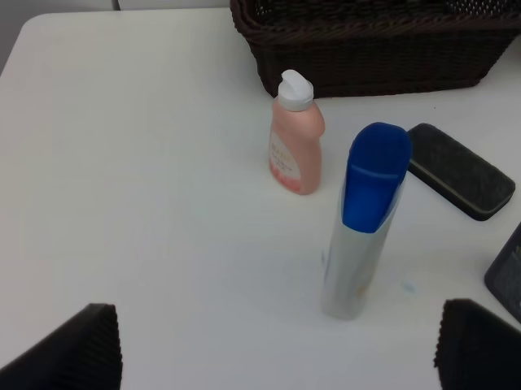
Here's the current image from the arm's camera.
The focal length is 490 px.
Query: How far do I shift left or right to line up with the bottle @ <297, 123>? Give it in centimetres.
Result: right by 2.3 centimetres
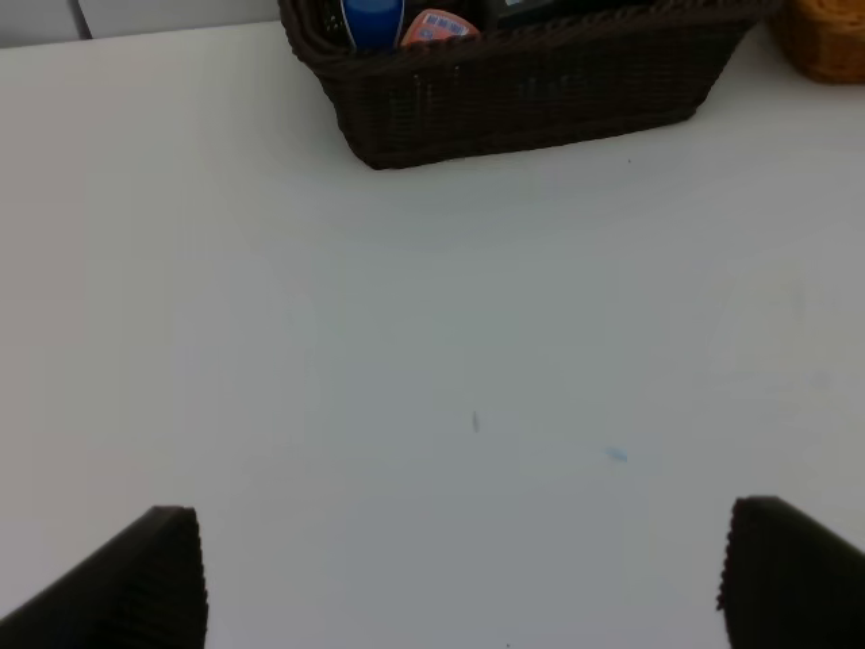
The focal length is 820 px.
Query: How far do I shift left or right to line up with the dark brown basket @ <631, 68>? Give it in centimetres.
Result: right by 10.6 centimetres
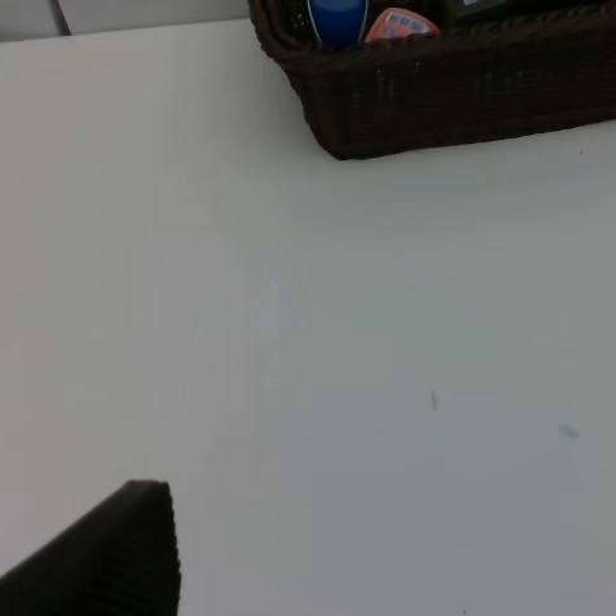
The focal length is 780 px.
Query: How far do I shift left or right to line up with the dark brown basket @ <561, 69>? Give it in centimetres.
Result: right by 9.3 centimetres
